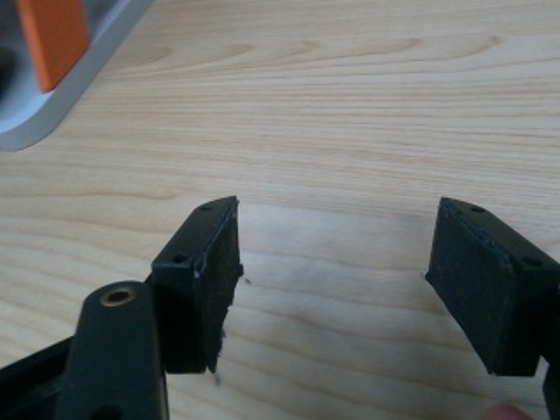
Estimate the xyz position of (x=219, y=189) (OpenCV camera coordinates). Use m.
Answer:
(-0.024, -0.008, 0.154)

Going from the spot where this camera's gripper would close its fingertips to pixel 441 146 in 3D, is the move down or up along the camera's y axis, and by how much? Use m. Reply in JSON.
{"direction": "up", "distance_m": 0.030}

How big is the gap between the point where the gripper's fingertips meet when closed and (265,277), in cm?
3.1

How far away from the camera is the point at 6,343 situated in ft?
0.463

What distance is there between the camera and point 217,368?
0.383 ft

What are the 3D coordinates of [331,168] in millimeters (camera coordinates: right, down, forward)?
(20, -16, 147)

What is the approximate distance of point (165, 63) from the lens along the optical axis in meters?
0.212

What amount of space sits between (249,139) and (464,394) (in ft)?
0.399

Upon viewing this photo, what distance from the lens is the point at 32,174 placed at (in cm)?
18.9

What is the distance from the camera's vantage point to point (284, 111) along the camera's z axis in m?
0.170

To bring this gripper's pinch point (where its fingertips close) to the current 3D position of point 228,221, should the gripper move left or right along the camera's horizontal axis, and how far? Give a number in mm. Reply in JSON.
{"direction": "left", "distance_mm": 26}

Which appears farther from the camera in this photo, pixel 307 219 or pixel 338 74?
pixel 338 74

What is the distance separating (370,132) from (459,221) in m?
0.077

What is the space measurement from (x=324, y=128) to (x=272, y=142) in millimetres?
23

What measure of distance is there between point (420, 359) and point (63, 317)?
0.123 meters

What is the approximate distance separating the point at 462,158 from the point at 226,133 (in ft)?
0.322

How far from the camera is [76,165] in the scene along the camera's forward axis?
0.185m

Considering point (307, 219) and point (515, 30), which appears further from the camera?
point (515, 30)

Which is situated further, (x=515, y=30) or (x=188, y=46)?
(x=188, y=46)

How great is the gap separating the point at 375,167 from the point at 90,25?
19.9cm

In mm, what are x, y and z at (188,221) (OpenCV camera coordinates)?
(-21, 3, 88)

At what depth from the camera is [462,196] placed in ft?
0.417

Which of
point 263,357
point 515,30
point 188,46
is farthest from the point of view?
point 188,46

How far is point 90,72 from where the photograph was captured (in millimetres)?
218

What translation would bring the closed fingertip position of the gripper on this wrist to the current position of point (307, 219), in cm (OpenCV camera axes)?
(-0.4, -0.3, 2.5)

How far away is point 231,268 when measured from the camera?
0.094 metres

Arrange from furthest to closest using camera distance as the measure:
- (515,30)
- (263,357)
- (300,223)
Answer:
(515,30) → (300,223) → (263,357)
